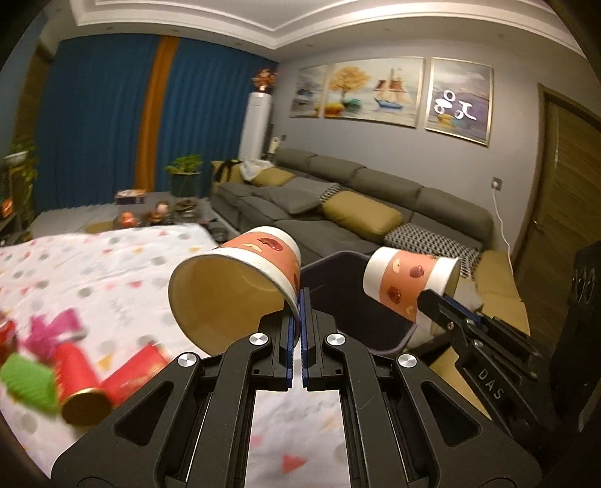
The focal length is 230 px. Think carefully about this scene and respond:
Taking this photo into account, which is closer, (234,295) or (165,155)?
(234,295)

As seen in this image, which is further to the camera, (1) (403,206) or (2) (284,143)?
(2) (284,143)

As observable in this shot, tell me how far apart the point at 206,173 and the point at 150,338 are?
326.3 cm

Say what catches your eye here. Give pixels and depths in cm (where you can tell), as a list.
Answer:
- dark purple bin [338, 297]: 51.1 cm
- cup [240, 285]: 15.3 cm
- green wrapper [26, 383]
- dotted white cloth [94, 270]

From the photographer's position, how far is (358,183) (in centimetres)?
198.3

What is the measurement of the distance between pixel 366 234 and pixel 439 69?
170.5 cm

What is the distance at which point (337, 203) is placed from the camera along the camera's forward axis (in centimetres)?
185.1

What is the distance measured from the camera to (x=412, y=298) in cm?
16.1

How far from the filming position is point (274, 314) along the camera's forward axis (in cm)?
9.9

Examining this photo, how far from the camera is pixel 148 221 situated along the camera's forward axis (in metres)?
1.08

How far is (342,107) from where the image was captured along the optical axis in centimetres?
223.6

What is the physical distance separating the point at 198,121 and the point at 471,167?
10.668 feet

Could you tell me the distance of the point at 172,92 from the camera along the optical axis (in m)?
2.26

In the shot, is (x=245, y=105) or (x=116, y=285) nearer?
(x=116, y=285)

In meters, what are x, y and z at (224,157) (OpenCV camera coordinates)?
(-1.106, -1.234, 3.188)

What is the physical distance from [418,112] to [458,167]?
0.62 meters

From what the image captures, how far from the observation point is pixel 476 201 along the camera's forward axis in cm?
137.1

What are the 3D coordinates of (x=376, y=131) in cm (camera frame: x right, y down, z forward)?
(77.0, -105.6, 199.1)
